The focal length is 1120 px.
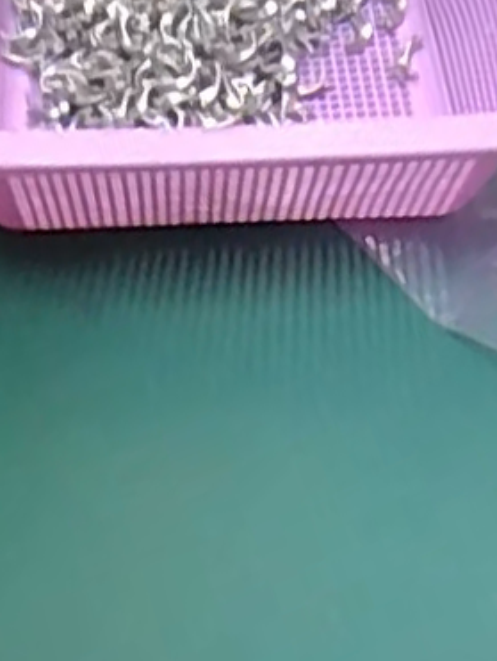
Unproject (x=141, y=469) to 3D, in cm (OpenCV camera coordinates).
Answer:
(-3.3, 4.2, 34.4)

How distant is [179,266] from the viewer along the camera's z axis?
37.6 cm

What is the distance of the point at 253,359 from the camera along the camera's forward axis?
36.2 cm

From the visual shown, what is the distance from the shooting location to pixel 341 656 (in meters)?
0.315

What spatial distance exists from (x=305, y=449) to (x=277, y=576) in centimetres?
4.0

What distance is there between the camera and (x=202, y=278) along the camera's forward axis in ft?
1.233

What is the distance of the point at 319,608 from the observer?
12.70 inches

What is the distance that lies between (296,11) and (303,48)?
1.7 centimetres

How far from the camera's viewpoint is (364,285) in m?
0.376

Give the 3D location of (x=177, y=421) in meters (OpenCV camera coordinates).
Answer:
(-0.023, 0.028, 0.352)

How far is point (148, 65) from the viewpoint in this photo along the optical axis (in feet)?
1.261

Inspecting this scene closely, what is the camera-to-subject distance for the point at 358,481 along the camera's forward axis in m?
0.341

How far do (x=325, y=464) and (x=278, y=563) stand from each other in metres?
0.034

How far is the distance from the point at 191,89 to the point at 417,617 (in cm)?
18.7

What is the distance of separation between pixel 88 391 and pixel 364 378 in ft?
0.287

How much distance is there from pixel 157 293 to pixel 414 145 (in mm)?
109

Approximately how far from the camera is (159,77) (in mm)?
382

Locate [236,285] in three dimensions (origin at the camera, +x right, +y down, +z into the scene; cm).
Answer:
(-0.4, -1.5, 37.5)
